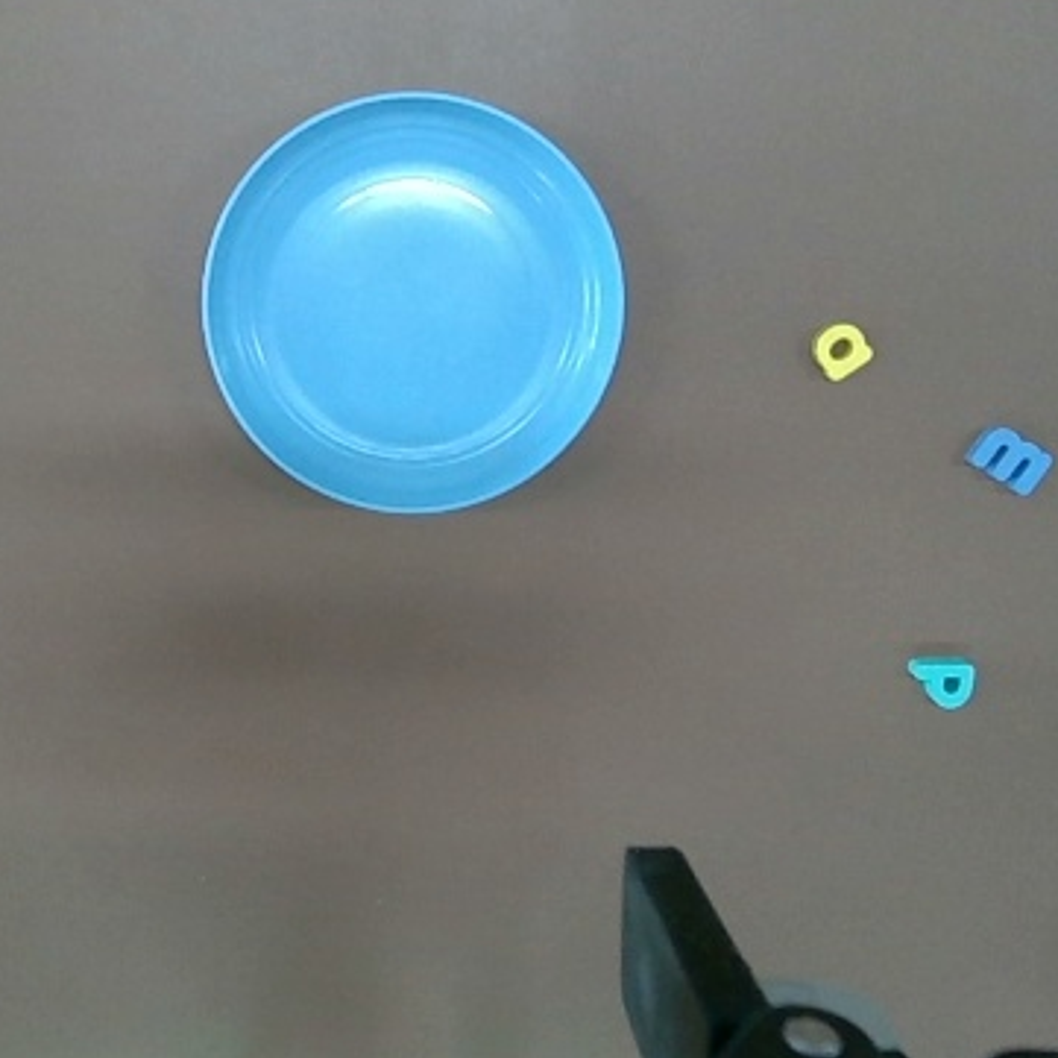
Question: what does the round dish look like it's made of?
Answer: Glossy plastic, by the look of it

Question: the blue plate near (414,300) how wide
Roughly is fine.
Answer: 199mm

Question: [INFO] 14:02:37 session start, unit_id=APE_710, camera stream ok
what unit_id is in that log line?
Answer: APE_710

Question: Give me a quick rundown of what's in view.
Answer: A round blue plate sits on a plain grey-brown surface, toward the upper left. Three small letter-shaped pieces in yellow, blue and teal are scattered on the right. Part of a black gripper shows at the bottom edge.

